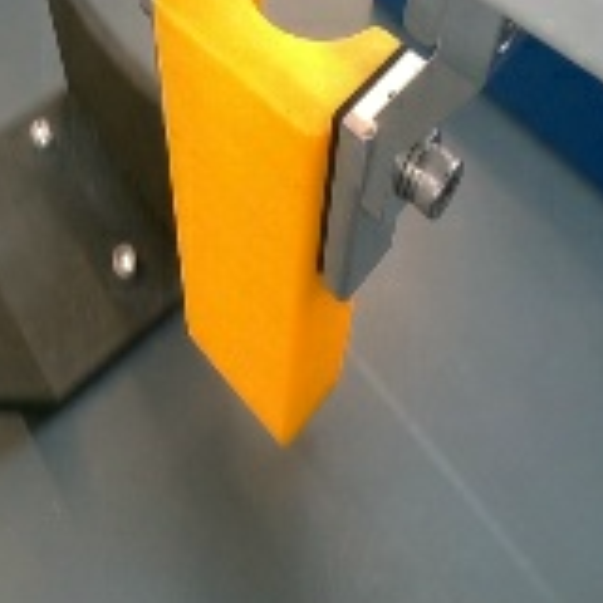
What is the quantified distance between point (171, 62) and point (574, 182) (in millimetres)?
223

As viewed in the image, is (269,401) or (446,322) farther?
(446,322)

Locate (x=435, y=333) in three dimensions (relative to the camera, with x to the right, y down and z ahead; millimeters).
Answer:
(54, 10, 246)

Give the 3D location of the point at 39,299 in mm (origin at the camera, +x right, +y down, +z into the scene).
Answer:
(-108, -1, 233)

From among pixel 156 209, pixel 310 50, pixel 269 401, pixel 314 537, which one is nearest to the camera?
pixel 310 50

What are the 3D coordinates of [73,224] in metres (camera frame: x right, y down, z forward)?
(-0.101, -0.026, 0.251)

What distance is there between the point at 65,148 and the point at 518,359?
212 millimetres

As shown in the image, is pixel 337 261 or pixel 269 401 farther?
pixel 269 401

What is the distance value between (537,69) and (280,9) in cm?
14.1

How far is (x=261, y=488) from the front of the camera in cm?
21.2

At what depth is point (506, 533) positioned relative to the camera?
0.695 ft

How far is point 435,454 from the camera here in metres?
0.223

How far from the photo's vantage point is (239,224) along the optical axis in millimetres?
143

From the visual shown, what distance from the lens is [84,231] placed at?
0.818 ft

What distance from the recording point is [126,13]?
1.084ft

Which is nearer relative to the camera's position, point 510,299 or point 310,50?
point 310,50

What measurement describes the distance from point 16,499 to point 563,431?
0.202 metres

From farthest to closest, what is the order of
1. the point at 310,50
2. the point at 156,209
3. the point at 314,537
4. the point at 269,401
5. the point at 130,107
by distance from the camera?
1. the point at 156,209
2. the point at 130,107
3. the point at 314,537
4. the point at 269,401
5. the point at 310,50

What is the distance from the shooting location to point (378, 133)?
108 mm

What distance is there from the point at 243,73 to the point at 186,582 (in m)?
0.134

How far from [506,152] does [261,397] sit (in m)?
0.177

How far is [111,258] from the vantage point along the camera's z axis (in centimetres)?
24.4

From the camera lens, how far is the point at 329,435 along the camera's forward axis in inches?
8.78
